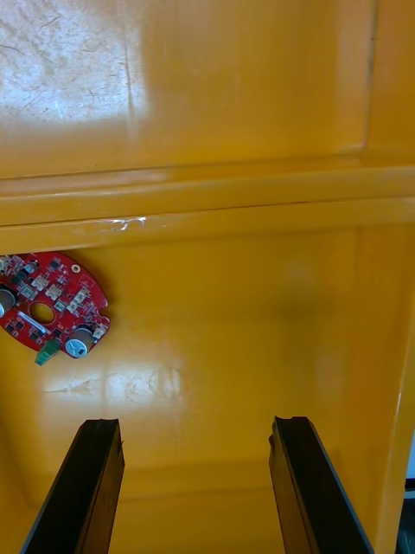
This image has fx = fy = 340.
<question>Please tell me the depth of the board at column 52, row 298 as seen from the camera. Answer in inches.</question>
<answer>around 9.2 in</answer>
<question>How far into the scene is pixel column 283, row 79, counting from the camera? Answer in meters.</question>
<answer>around 0.211 m</answer>
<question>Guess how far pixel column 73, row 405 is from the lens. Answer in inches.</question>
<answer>around 11.3 in</answer>
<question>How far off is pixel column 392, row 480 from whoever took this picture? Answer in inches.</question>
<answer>around 9.5 in</answer>
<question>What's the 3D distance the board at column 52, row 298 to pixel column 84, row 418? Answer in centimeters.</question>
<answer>around 12.4 cm</answer>
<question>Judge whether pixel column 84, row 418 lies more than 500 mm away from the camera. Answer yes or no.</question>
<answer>no</answer>
